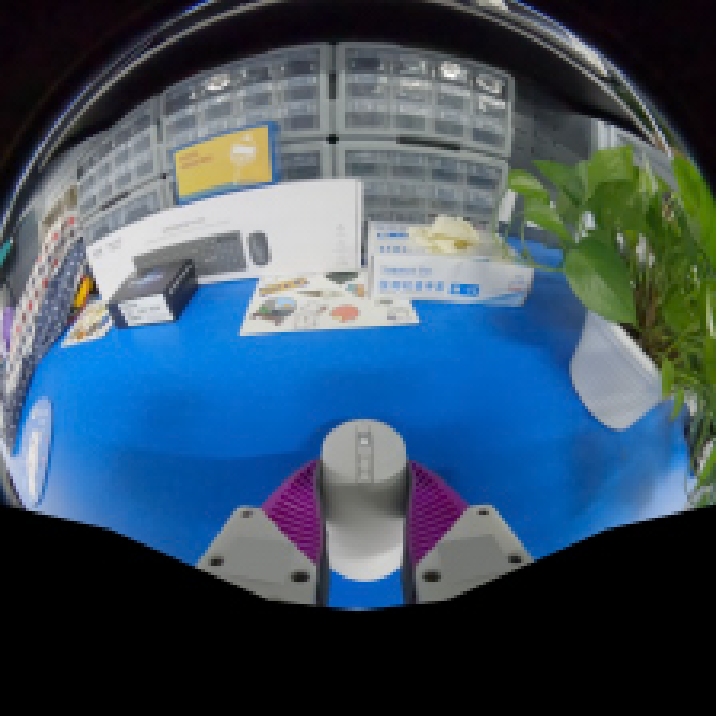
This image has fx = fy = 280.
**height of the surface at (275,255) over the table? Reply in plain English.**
Relative to the table, the height of the surface at (275,255) is 1.4 inches.

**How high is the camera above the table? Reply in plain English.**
The camera is 7.9 inches above the table.

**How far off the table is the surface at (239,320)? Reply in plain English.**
Measured up from the table, the surface at (239,320) is at 0.0 inches.

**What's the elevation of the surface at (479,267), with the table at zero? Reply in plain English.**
Measured up from the table, the surface at (479,267) is at 2.2 inches.

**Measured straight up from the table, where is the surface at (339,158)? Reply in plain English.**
Relative to the table, the height of the surface at (339,158) is 6.5 inches.

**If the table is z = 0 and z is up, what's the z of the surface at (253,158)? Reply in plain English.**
Measured up from the table, the surface at (253,158) is at 7.3 inches.

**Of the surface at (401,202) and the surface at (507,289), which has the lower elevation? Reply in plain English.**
The one that's lower is the surface at (507,289).

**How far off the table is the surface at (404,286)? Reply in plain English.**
The surface at (404,286) is 0.9 inches above the table.

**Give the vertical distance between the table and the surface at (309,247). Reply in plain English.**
Relative to the table, the height of the surface at (309,247) is 1.8 inches.

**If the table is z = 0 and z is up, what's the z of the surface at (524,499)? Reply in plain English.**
The surface at (524,499) is 0.0 inches above the table.

